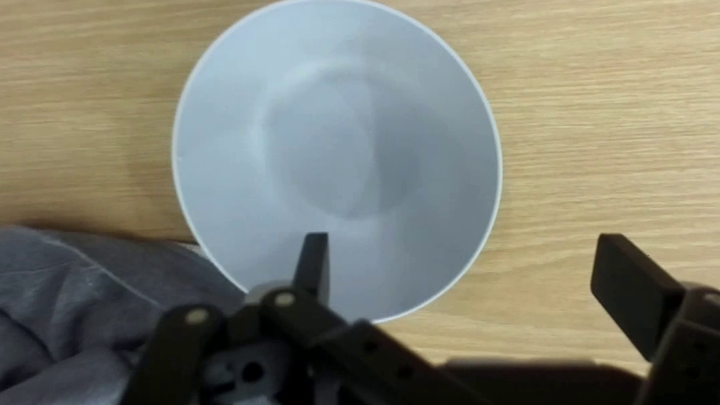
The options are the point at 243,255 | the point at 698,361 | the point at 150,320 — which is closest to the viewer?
the point at 698,361

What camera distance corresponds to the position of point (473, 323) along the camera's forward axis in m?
0.33

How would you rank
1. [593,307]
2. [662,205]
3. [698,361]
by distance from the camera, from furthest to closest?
[593,307] → [662,205] → [698,361]

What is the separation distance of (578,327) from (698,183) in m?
0.12

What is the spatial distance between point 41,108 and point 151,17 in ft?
0.34

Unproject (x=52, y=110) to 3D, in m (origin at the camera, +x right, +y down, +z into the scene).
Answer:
(-0.205, -0.062, 0.331)

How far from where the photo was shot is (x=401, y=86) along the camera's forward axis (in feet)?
0.92

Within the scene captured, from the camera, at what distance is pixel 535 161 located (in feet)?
0.98

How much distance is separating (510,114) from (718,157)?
121mm

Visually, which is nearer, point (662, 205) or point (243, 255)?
point (243, 255)

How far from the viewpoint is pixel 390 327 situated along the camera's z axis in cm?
34.3

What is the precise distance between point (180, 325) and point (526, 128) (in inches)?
9.61

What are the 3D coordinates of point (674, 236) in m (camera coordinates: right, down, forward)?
(0.193, 0.021, 0.298)

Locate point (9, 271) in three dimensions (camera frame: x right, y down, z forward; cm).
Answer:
(-24.9, 4.9, 35.4)

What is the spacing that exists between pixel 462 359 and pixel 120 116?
28.0cm

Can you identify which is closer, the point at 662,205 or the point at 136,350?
the point at 662,205

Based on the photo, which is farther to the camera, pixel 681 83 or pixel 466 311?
pixel 466 311

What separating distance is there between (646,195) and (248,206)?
0.781ft

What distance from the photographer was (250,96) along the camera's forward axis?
0.28 m

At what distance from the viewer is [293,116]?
0.30 meters

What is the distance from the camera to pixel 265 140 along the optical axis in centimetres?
29.6

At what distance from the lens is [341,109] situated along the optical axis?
294 mm

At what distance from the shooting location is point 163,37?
30.8 centimetres
